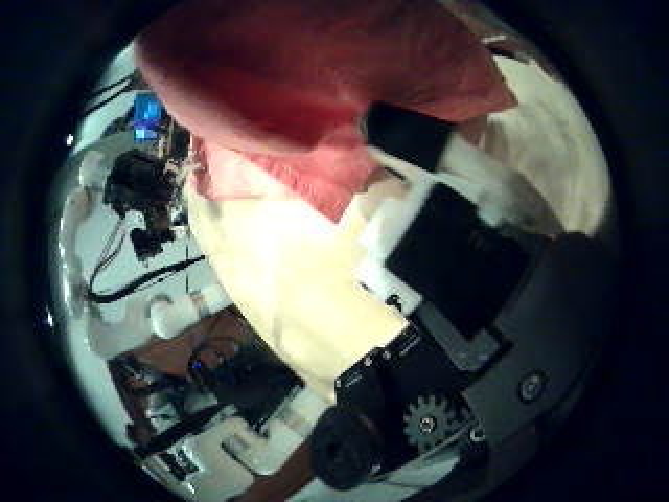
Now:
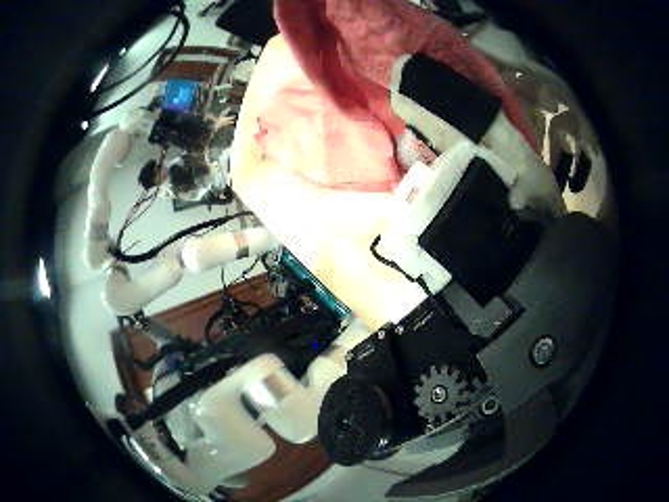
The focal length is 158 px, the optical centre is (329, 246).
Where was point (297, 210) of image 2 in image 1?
[242, 288]
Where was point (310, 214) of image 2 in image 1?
[252, 298]
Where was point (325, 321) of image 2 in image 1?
[288, 373]
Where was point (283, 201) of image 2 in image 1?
[229, 272]
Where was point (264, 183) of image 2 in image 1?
[212, 243]
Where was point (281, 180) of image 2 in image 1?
[224, 251]
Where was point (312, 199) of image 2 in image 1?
[251, 286]
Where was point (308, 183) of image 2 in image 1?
[244, 267]
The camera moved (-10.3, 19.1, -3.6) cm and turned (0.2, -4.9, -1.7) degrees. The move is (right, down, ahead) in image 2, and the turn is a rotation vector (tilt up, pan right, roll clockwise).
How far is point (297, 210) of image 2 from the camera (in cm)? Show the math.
Same point in image 1: (242, 288)
Lens distortion: too large to triangulate
Estimated depth ≈ 40.1 cm
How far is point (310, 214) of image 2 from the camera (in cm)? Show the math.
Same point in image 1: (252, 298)
Lens distortion: too large to triangulate
Estimated depth ≈ 37.7 cm
